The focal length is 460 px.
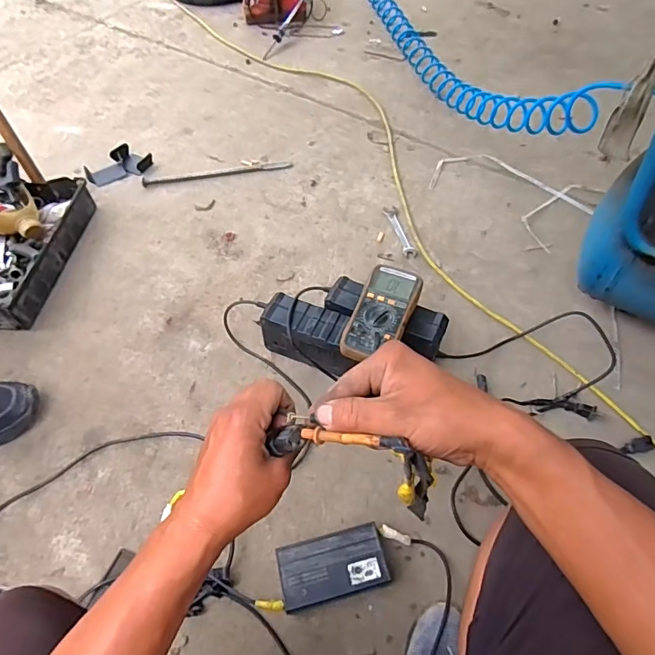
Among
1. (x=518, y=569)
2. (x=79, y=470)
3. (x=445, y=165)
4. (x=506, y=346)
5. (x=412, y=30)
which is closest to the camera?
(x=518, y=569)

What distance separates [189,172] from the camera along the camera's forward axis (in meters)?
1.05

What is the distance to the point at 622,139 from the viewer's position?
0.61 meters

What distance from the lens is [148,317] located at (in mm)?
861

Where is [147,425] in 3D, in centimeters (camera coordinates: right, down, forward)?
(-29.4, 16.1, 76.0)

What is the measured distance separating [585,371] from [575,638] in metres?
0.54

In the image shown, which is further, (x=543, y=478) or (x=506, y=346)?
(x=506, y=346)

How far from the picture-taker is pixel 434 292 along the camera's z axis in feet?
2.90

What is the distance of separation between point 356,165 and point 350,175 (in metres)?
0.03

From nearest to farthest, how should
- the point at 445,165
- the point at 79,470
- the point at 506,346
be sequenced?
the point at 79,470, the point at 506,346, the point at 445,165

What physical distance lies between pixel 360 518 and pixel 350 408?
0.42 m

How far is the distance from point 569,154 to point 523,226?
24.2 cm

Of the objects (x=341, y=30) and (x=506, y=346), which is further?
(x=341, y=30)

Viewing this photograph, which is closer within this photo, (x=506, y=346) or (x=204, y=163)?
(x=506, y=346)

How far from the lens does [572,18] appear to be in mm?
1274

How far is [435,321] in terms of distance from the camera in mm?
742

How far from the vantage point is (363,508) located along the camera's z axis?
27.22 inches

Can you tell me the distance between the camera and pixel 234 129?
3.662 feet

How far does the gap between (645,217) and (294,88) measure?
904 mm

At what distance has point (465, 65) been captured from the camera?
122.2cm

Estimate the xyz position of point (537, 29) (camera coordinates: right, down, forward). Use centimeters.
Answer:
(57.4, -81.4, 126.8)

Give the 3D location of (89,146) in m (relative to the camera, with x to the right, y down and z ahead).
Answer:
(-0.563, -0.429, 1.101)
